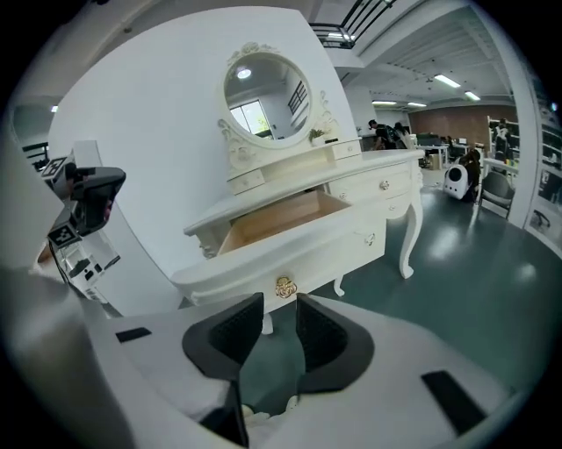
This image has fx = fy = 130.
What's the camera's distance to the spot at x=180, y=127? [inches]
The camera is 22.4 inches from the spot at x=180, y=127.
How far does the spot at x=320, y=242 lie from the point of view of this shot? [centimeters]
18.5 centimeters.
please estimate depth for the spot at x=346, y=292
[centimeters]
Maybe 72.2 centimeters.
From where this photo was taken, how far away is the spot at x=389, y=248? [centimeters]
Close to 84.8 centimeters.
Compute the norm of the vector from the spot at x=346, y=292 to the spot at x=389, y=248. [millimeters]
My estimate is 507 millimeters.
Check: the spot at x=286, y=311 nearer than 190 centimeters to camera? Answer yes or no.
yes
